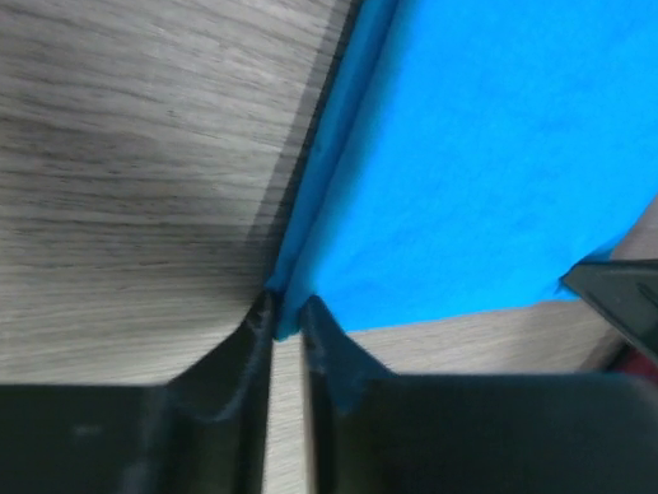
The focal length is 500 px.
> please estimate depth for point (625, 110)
21.0 centimeters.
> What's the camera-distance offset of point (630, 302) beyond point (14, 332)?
16.8 centimeters.
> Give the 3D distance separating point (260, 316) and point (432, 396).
8.7 centimeters.
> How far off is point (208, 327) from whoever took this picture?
14.1 centimeters.
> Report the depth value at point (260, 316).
11.8 centimeters.
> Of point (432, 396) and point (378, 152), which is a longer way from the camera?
Point (378, 152).
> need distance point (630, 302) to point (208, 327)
23.5 centimeters.
